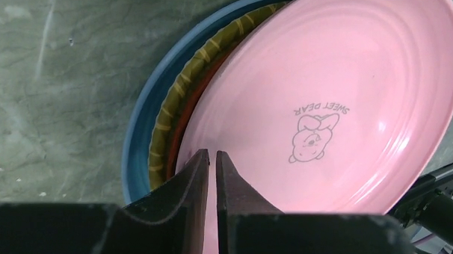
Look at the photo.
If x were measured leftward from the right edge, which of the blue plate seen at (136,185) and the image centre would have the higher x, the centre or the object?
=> the object
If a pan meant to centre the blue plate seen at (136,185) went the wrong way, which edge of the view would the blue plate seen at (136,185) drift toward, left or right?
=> left
